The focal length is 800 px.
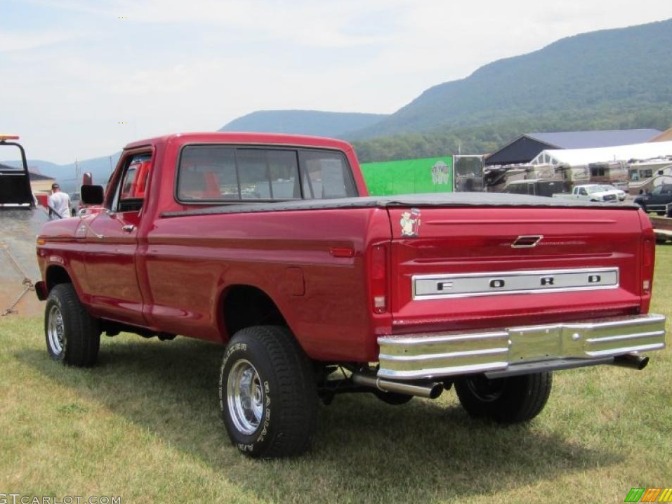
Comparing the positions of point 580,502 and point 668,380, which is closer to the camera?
point 580,502

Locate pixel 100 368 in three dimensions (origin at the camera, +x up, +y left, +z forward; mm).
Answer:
(-1037, 2087, 7131)

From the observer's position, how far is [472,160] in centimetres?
2318

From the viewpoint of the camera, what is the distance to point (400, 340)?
3.65 m

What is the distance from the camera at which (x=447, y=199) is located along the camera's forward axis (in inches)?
160

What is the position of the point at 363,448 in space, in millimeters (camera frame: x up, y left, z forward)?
(-1165, -163, 4766)

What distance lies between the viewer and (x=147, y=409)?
5.72m

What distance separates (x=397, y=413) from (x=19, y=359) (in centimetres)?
379

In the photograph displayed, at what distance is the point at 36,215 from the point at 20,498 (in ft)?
30.3

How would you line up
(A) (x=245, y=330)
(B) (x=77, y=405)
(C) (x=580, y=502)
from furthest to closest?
(B) (x=77, y=405)
(A) (x=245, y=330)
(C) (x=580, y=502)

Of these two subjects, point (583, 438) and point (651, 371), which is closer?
point (583, 438)

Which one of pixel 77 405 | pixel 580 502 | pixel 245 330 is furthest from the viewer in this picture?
pixel 77 405

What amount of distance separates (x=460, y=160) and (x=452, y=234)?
19162 millimetres

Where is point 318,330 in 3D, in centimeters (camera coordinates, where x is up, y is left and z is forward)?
(-40, 9, 408)

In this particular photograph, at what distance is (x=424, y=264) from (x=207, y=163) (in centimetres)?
254

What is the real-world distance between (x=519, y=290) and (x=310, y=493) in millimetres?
1488

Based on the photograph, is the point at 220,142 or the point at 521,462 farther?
the point at 220,142

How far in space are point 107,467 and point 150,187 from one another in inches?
82.7

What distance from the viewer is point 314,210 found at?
13.5ft

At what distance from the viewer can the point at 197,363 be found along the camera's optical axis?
7.33m

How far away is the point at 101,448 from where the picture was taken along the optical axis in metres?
4.79

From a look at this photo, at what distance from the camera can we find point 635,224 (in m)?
4.59

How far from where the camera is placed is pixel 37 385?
6350 mm
